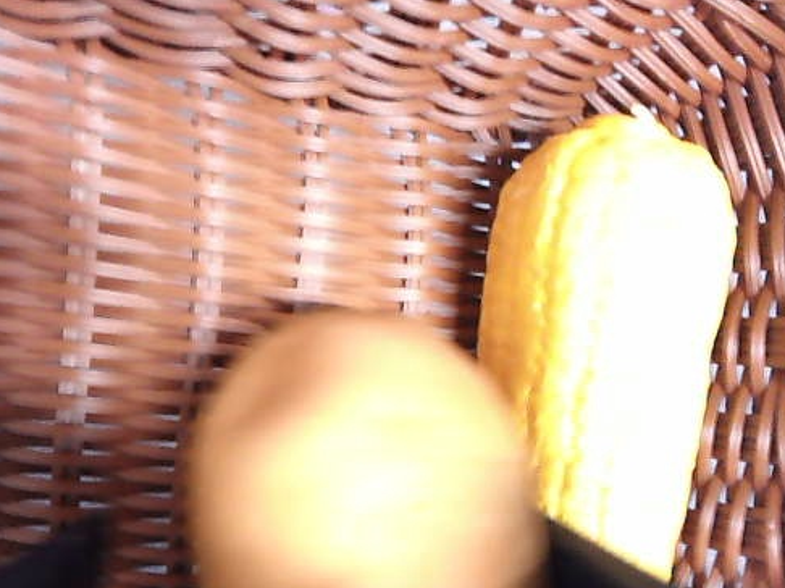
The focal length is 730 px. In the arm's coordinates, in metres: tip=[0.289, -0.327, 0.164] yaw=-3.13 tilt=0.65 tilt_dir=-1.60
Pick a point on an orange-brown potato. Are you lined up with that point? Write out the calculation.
Orange-brown potato: at (369, 548)
Where the gripper would land if lowered straight down: (315, 533)
Gap right in the image ~ 0.006 m
Gap up in the image ~ -0.005 m
Image right, in the arm's axes = (cos(yaw), sin(yaw)) = (cos(-3.13), sin(-3.13)) = (-1.000, -0.012)
Image up, in the arm's axes = (-sin(yaw), cos(yaw)) = (0.012, -1.000)
Move = gap right * image right + gap up * image up = 0.006 * (-1.000, -0.012) + (-0.005) * (0.012, -1.000) = (-0.006, 0.005) m
Goal = tip + move = (0.289, -0.327) + (-0.006, 0.005) = (0.283, -0.322) m
Distance to move = sqrt((-0.006)**2 + 0.005**2) = 0.008 m
Lined up (within 0.02 m)? 0.008 < 0.02, so yes
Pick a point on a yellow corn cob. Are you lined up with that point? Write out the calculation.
Yellow corn cob: at (619, 320)
Where the gripper would land if lowered straight down: (315, 533)
Gap right in the image ~ 0.050 m
Gap up in the image ~ 0.034 m
Image right, in the arm's axes = (cos(yaw), sin(yaw)) = (cos(-3.13), sin(-3.13)) = (-1.000, -0.012)
Image up, in the arm's axes = (-sin(yaw), cos(yaw)) = (0.012, -1.000)
Move = gap right * image right + gap up * image up = 0.050 * (-1.000, -0.012) + 0.034 * (0.012, -1.000) = (-0.050, -0.035) m
Goal = tip + move = (0.289, -0.327) + (-0.050, -0.035) = (0.239, -0.362) m
Distance to move = sqrt((-0.050)**2 + (-0.035)**2) = 0.061 m
Lined up (within 0.02 m)? 0.061 >= 0.02, so no
